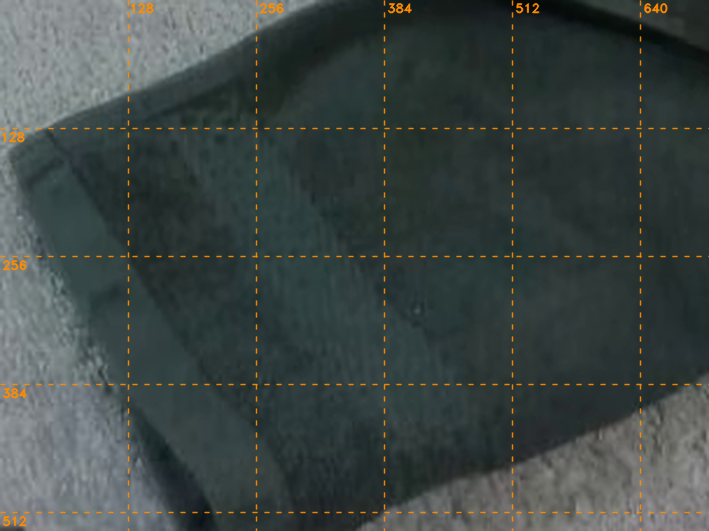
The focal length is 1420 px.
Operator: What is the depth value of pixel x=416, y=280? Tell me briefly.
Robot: It's 15.5 inches away.
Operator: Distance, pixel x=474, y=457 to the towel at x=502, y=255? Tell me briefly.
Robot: Approximately 2.4 inches.
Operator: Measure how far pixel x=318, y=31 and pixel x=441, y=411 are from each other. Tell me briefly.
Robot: Roughly 4.8 inches in a straight line.
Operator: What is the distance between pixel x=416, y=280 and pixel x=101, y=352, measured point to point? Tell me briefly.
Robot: Best guess: 3.5 inches.
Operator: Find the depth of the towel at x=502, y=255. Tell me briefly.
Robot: Approximately 15.9 inches.
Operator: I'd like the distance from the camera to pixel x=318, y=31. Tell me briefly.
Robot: It's roughly 16.6 inches from the lens.
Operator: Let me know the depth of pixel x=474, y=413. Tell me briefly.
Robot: Depth: 15.0 inches.
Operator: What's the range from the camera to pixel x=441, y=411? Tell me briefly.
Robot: The camera is 14.9 inches from pixel x=441, y=411.
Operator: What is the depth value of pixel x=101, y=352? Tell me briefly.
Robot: About 14.4 inches from the camera.
